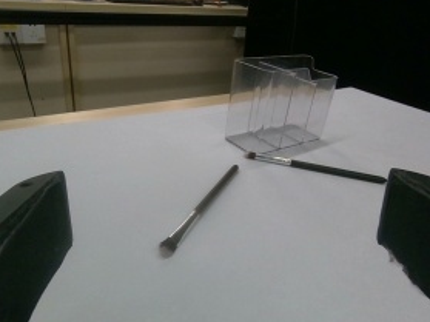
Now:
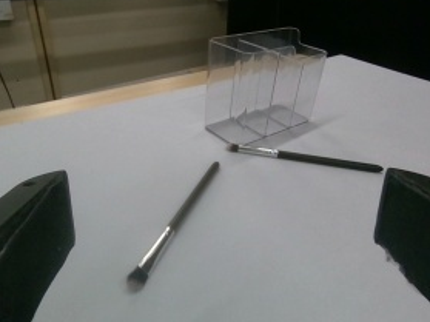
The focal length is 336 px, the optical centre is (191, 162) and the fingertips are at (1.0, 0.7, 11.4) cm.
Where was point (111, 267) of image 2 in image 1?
[142, 239]
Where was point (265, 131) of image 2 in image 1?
[280, 144]
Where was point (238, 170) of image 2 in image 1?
[254, 173]
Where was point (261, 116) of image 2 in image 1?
[276, 132]
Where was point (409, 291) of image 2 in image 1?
[412, 292]
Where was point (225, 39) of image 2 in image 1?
[248, 60]
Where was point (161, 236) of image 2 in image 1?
[188, 216]
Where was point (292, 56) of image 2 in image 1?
[306, 78]
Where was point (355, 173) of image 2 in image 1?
[361, 182]
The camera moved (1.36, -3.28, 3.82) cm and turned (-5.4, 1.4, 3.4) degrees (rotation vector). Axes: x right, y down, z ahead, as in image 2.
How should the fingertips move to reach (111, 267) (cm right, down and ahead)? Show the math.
Match in image 1: (142, 239)
Lens distortion: small
Without the rotation = (142, 239) rotated by (5.4, -1.4, -3.4) degrees = (138, 209)
Disparity in y = 209 - 267 = -58 px
Pixels from centre = 209 - 162 = 47 px
Depth = (focal length * move down - pixels from centre * move ahead) / disparity = (336 * (-3.28) - 47 * 3.82) / (-58) = (-1102.08 - 179.54) / (-58) = -1281.62 / (-58) = 22.1 cm
Right of the camera = (x - centre x) * depth / focal length = (111 - 191) * 22.1 / 336 = -5.3 cm
Down from the camera = (y - centre y) * depth / focal length = (267 - 162) * 22.1 / 336 = 6.9 cm
Offset = (right, down, depth) - fingertips = (-5.3, 6.9, 22.1) - (1.0, 0.7, 11.4) = (-6.3, 6.2, 10.7) cm
Is that point where the fingertips would close? no
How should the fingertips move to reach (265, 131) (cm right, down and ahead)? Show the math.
Match in image 1: (280, 144)
Lens distortion: small
Without the rotation = (280, 144) rotated by (5.4, -1.4, -3.4) degrees = (270, 107)
Disparity in y = 107 - 131 = -24 px
Pixels from centre = 107 - 162 = -55 px
Depth = (focal length * move down - pixels from centre * move ahead) / disparity = (336 * (-3.28) - (-55) * 3.82) / (-24) = (-1102.08 - (-210.1)) / (-24) = -891.98 / (-24) = 37.2 cm
Right of the camera = (x - centre x) * depth / focal length = (265 - 191) * 37.2 / 336 = 8.2 cm
Down from the camera = (y - centre y) * depth / focal length = (131 - 162) * 37.2 / 336 = -3.4 cm
Offset = (right, down, depth) - fingertips = (8.2, -3.4, 37.2) - (1.0, 0.7, 11.4) = (7.2, -4.1, 25.8) cm
Is that point where the fingertips would close? no
